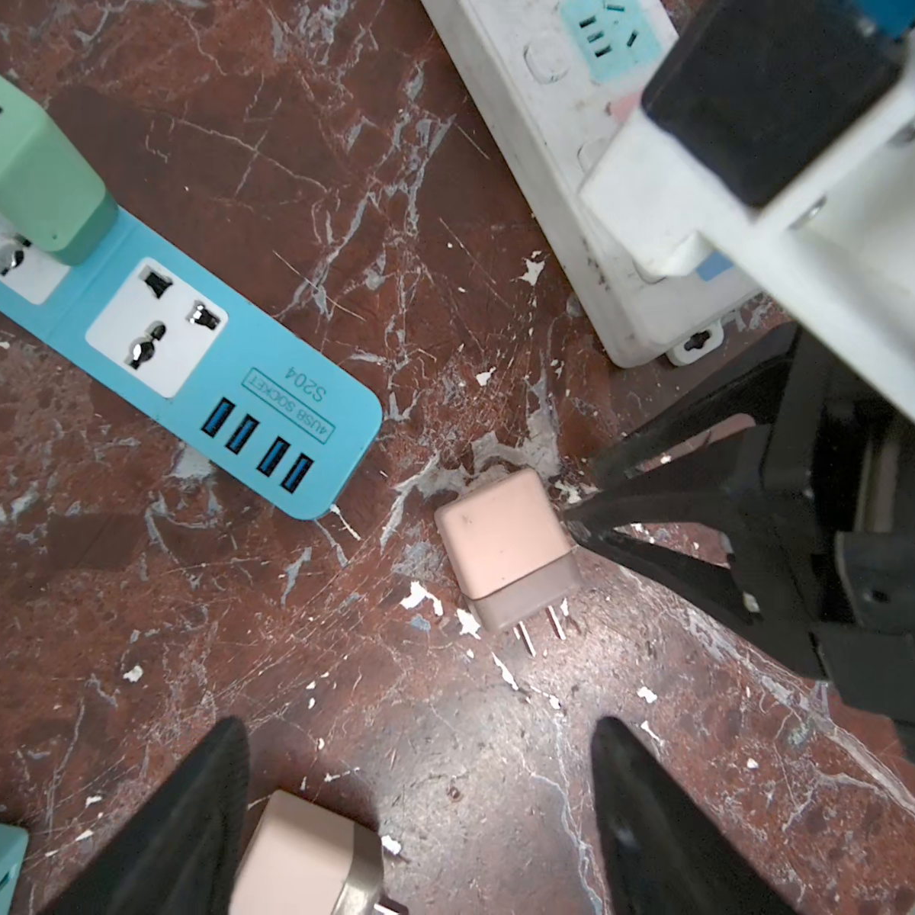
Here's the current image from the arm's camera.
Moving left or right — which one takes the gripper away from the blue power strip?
Right.
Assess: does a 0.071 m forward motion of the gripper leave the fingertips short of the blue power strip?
Yes.
